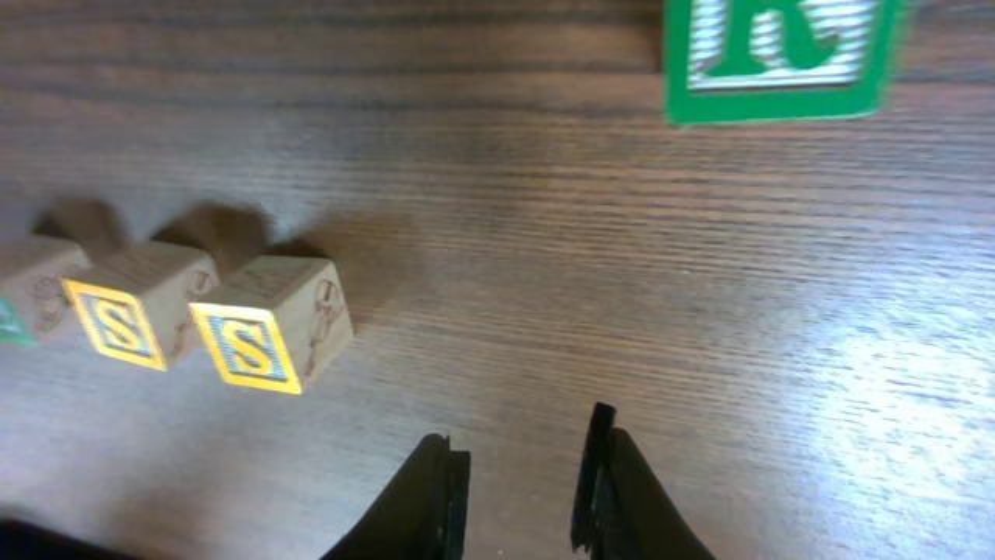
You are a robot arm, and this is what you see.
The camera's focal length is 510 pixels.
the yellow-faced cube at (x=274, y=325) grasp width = 0.041 m
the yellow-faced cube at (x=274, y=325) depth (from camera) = 0.138 m
